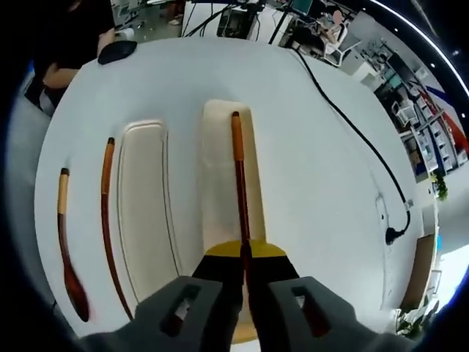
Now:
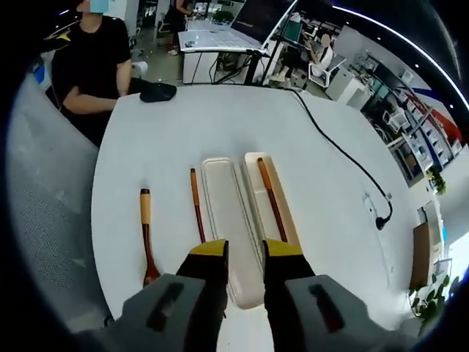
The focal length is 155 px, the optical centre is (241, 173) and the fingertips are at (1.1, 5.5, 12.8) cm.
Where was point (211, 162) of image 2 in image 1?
[136, 127]
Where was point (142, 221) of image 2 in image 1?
[58, 210]
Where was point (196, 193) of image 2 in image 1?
[105, 173]
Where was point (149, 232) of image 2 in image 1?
[64, 224]
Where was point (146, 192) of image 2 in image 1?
[65, 172]
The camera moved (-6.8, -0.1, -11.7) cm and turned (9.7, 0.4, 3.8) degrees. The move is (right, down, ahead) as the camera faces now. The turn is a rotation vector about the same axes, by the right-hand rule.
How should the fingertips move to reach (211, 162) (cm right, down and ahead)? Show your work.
In image 1: (136, 127)
Lens distortion: too large to triangulate
Estimated depth ≈ 26.7 cm
Right of the camera = (x - centre x) * depth / focal length = (211 - 241) * 26.7 / 155 = -5.2 cm
Down from the camera = (y - centre y) * depth / focal length = (162 - 173) * 26.7 / 155 = -1.9 cm
From the fingertips = (right, down, depth) - fingertips = (-5.2, -1.9, 26.7) - (1.1, 5.5, 12.8) = (-6.3, -7.4, 13.9) cm
Between the fingers? no
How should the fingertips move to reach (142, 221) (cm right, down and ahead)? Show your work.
In image 1: (58, 210)
Lens distortion: too large to triangulate
Estimated depth ≈ 17.8 cm
Right of the camera ≈ -14.0 cm
Down from the camera ≈ 6.9 cm
From the fingertips = (right, down, depth) - fingertips = (-14.0, 6.9, 17.8) - (1.1, 5.5, 12.8) = (-15.1, 1.4, 5.0) cm
Between the fingers? no
